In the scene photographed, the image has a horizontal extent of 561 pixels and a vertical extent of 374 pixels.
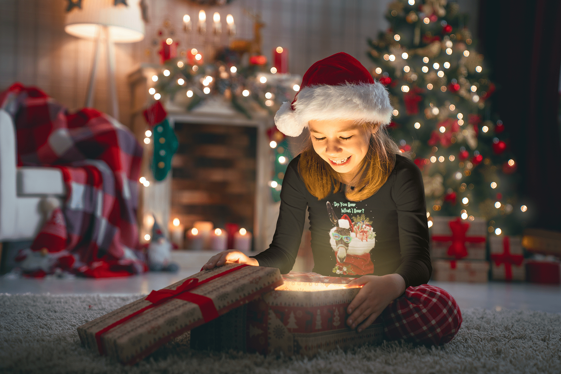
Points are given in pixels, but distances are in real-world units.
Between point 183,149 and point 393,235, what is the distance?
2.04m

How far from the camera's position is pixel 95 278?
2119mm

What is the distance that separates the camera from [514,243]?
251 centimetres

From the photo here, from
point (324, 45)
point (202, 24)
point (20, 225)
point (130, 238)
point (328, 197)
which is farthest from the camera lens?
point (324, 45)

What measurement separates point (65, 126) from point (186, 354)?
2085 millimetres

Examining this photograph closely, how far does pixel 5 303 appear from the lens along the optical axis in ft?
4.52

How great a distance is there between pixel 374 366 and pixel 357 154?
433mm

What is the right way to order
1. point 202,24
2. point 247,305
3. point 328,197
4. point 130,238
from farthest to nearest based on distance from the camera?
point 202,24 → point 130,238 → point 328,197 → point 247,305

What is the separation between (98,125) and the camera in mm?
2621

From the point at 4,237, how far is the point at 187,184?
112 centimetres

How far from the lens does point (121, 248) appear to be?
2.41 meters

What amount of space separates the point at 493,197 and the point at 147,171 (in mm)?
1968

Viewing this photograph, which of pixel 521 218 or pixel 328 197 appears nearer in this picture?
pixel 328 197

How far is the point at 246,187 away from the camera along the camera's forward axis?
10.0ft

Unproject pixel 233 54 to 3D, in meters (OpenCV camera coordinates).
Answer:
(-0.28, -0.78, 2.96)

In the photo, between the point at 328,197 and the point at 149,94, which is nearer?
the point at 328,197

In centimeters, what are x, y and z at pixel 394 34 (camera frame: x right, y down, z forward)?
(69, -92, 302)

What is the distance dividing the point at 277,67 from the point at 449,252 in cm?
147

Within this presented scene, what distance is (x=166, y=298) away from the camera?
0.92m

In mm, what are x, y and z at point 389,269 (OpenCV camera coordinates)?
(244, 184, 1124)

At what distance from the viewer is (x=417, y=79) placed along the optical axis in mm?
2869

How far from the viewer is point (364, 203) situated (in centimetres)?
115

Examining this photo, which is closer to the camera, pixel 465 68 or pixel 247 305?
pixel 247 305
